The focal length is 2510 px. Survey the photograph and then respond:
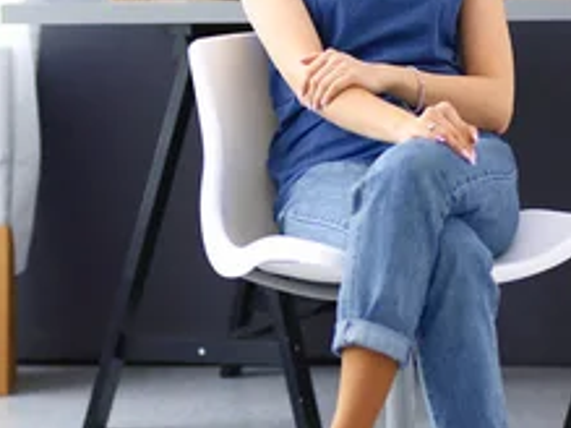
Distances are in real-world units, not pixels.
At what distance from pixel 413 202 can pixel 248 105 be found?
1.90 feet

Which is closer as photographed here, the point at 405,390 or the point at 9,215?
the point at 405,390

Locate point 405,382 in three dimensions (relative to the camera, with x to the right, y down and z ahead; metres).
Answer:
(0.18, 0.25, 3.79)

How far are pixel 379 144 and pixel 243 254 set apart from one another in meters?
0.27

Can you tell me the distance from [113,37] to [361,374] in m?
2.12

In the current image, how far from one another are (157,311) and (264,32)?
1.75 m

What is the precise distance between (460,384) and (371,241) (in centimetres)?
23

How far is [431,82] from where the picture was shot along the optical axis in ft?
12.3

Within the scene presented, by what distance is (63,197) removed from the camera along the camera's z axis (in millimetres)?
5456

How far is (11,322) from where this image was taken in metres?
5.12

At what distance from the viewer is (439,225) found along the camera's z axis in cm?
349

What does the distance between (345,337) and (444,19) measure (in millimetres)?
657

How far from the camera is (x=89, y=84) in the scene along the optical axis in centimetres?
543

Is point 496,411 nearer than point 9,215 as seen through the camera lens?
Yes

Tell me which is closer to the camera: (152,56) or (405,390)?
(405,390)

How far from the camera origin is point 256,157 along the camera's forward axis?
397 centimetres

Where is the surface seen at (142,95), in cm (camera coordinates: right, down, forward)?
(-31, -26, 542)

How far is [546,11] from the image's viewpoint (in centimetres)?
449

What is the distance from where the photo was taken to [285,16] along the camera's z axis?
3.79m

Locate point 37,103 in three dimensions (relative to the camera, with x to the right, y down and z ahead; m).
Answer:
(-0.53, -0.24, 5.38)

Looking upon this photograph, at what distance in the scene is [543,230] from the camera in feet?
12.6
